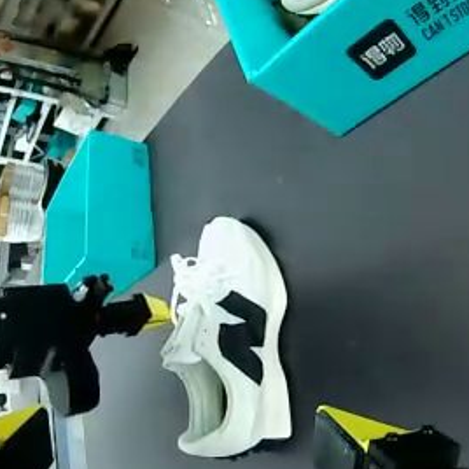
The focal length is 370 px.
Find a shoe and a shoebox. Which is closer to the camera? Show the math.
Shoe: pixel (231, 294), depth ≈ 41.3 cm
Shoebox: pixel (324, 79), depth ≈ 28.4 cm
Comparison: 28.4 < 41.3
Closer to the camera: shoebox
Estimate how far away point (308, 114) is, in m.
0.331
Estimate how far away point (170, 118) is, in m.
0.705
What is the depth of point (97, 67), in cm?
312.0
